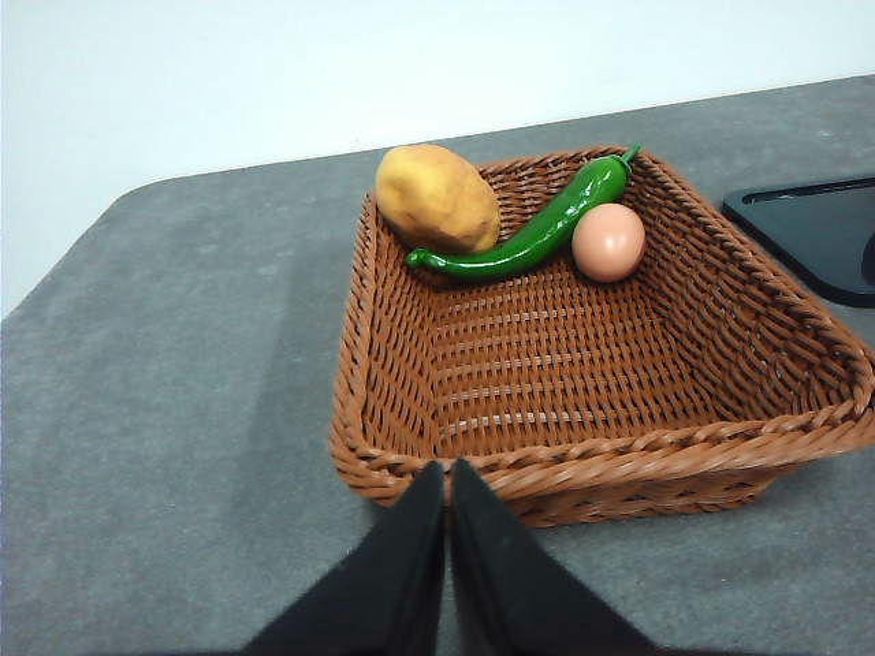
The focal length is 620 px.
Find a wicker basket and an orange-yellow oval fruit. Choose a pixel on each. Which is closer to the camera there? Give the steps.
Wicker basket: at (602, 451), depth ~ 19.9 cm
Orange-yellow oval fruit: at (436, 198), depth ~ 35.7 cm
Depths: 19.9 < 35.7
Closer to the camera: wicker basket
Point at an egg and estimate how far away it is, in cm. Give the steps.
Location: (609, 241)
Edge pixels: (570, 243), (644, 243)
Apparent size = 644 - 570 = 74 px
Physical size ~ 4.2 cm
Distance = focal length * physical size / apparent size = 620 * 4.2 / 74 = 35.2 cm
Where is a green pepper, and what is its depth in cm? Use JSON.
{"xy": [540, 233], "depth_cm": 39.3}
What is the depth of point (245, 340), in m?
0.39
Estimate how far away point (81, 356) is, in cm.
40.0
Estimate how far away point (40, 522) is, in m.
0.28
